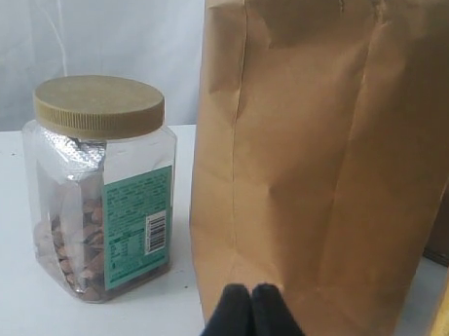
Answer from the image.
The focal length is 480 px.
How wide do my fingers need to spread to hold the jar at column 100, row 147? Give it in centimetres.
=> 11.6 centimetres
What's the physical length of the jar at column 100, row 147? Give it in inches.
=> 7.0 inches
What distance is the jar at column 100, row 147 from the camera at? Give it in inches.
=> 13.2 inches
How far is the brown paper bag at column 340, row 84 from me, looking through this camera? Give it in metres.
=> 0.270 metres
